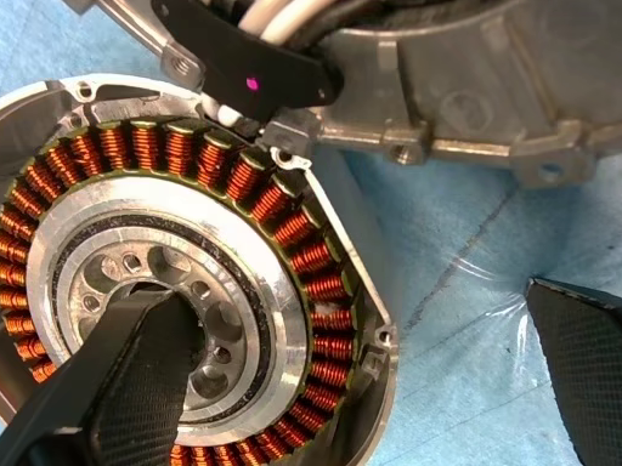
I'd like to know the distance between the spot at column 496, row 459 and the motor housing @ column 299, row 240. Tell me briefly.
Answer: Roughly 0.098 m.
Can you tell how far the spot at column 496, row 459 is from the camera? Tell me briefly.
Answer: Depth: 0.133 m.
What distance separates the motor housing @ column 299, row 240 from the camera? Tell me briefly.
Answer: Looks like 0.085 m.
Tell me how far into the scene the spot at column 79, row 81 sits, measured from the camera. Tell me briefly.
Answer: About 0.087 m from the camera.
